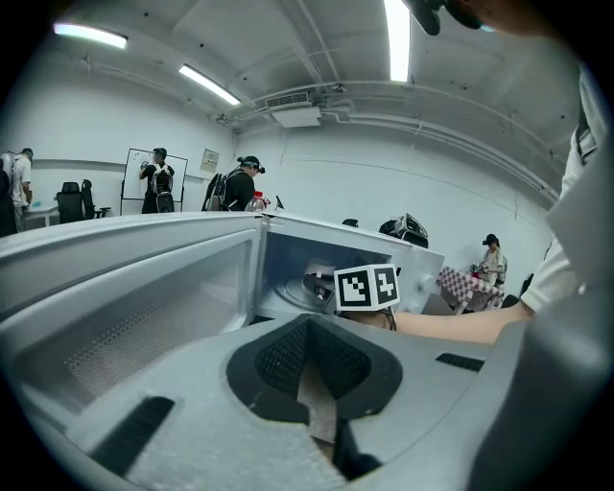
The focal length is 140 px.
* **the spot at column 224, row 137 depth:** 10.0 feet
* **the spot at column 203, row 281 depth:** 0.5 feet
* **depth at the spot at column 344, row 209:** 8.3 feet
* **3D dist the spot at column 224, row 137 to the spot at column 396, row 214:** 14.6 feet
